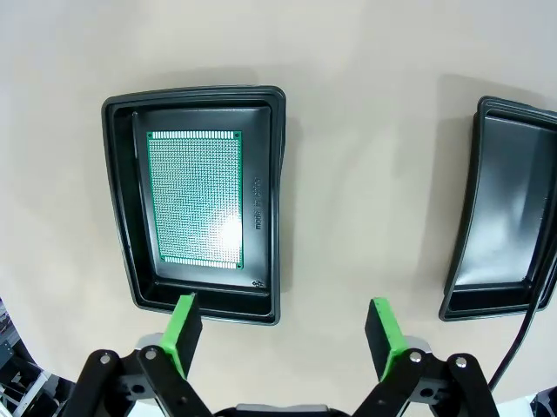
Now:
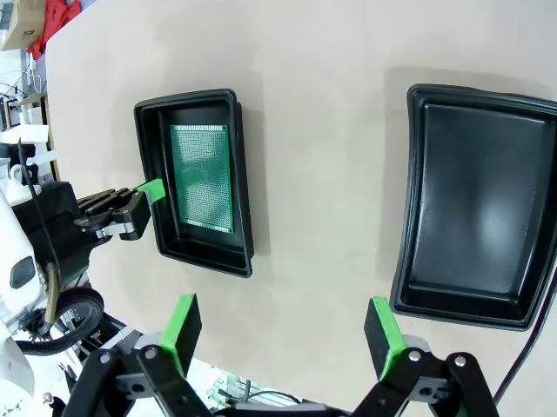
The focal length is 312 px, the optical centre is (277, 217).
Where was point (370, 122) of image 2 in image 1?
[422, 131]
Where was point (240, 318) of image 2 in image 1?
[246, 362]
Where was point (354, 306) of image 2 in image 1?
hidden
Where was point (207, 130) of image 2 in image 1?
[209, 138]
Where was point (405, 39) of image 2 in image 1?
[458, 49]
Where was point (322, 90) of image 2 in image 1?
[373, 93]
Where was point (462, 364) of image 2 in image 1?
on the gripper
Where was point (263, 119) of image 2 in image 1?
[295, 123]
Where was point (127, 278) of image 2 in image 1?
[77, 335]
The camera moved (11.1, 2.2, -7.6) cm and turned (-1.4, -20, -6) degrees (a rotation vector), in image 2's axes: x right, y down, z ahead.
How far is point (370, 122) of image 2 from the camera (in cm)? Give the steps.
In image 1: (422, 131)
Lens distortion: too large to triangulate
Depth by eye: about 24.0 cm
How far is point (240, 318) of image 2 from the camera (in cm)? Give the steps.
In image 1: (246, 362)
Lens distortion: too large to triangulate
Depth by eye: about 39.7 cm
